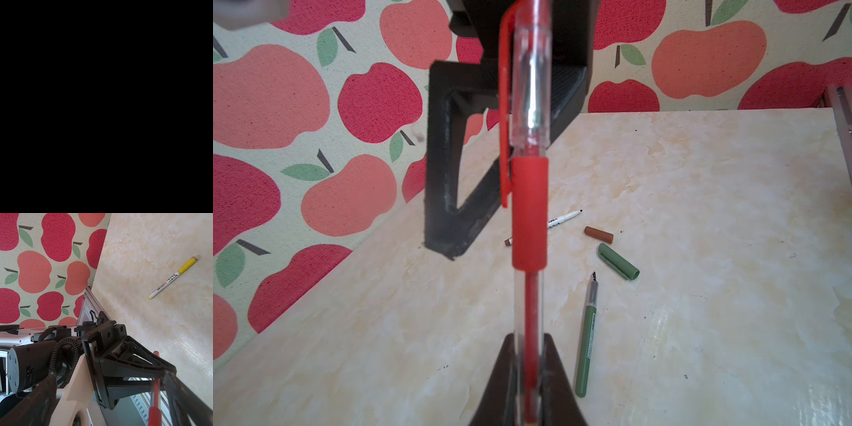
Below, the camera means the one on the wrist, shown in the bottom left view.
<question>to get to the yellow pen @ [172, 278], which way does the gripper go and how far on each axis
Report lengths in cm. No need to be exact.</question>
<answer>16 centimeters to the right, 1 centimeter up, 24 centimeters forward.</answer>
